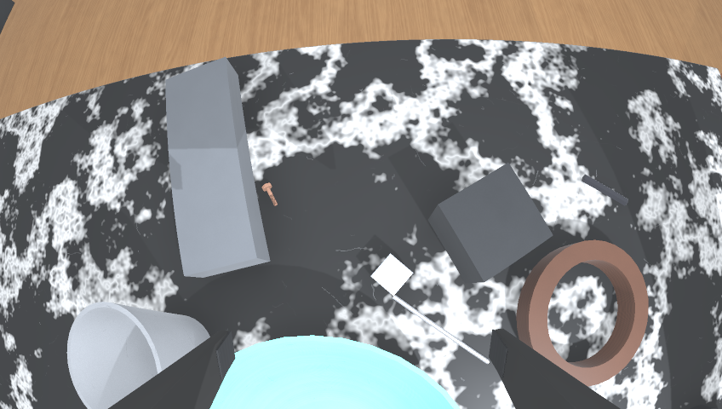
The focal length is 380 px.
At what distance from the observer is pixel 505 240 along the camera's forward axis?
8.06 inches

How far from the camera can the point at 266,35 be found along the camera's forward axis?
1.29m

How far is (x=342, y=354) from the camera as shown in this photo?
21.3cm

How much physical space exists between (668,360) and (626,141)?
194mm

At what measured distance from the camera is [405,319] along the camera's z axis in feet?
0.81

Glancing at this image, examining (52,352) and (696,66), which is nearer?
(52,352)

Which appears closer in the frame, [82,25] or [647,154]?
[647,154]

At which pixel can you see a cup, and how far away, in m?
[123,350], 0.214 m

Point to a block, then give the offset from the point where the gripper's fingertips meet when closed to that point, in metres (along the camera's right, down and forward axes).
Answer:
[392,274], offset (0.020, -0.005, 0.114)

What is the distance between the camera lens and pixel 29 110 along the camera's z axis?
0.32 meters

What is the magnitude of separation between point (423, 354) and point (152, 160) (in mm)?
267

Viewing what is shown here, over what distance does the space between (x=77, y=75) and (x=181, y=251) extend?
1.76 meters

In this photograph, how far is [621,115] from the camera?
27.0 cm

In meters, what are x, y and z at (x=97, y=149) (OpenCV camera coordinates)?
(-0.251, -0.052, 0.295)

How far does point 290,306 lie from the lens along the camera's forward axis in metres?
0.26

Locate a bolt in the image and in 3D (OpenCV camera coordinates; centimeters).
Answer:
[268, 189], at (-6.8, -1.1, 26.9)

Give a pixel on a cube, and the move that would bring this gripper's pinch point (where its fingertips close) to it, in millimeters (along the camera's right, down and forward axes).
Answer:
[489,225], offset (73, -38, 84)

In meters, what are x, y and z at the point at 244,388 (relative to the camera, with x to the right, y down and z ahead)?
(-0.076, 0.121, 0.219)

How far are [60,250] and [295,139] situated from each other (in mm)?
254

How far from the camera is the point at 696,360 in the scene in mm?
219
